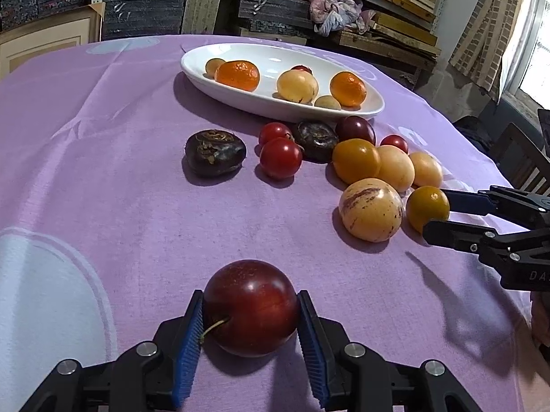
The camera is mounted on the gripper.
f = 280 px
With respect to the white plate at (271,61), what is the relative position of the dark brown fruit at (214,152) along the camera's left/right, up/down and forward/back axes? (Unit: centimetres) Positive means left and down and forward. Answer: (+5.6, +21.1, -19.9)
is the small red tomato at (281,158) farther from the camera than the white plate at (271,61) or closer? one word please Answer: closer
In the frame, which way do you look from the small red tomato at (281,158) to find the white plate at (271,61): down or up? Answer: up
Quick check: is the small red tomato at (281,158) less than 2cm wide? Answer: no
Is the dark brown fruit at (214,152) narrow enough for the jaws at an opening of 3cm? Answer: no
